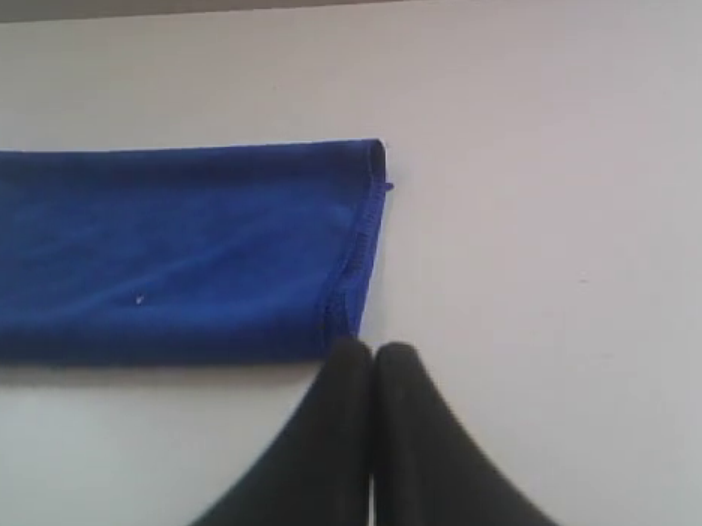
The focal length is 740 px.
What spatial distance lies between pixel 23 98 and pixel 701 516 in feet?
1.93

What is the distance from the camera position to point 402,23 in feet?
2.06

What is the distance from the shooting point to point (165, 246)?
0.42 meters

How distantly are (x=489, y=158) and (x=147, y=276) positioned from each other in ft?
0.70

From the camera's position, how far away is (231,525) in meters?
0.07

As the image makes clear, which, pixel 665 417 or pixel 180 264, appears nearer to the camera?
pixel 665 417

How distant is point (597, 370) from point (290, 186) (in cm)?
20.9

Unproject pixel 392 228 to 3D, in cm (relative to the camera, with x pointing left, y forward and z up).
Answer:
(-2.3, 41.8, 2.0)

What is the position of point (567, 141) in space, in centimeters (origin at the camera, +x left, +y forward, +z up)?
(-13.5, 45.3, 7.6)

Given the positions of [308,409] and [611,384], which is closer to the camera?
[308,409]

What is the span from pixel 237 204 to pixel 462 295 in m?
0.15

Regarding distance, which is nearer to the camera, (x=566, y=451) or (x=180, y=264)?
(x=566, y=451)

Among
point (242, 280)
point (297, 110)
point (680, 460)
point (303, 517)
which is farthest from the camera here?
point (297, 110)

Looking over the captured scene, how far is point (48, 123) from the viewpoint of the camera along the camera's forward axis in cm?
58.6

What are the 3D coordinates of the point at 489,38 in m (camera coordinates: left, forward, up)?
(-0.111, 0.577, 0.180)

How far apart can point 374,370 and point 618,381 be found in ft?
0.79

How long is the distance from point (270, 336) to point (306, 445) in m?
0.26

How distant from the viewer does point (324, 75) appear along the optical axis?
0.57 metres

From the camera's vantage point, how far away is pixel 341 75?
0.57 m

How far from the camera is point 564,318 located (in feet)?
1.14

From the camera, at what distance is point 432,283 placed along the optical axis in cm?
37.9

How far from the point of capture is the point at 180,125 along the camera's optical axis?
0.55 m

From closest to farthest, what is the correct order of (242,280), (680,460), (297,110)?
(680,460) → (242,280) → (297,110)
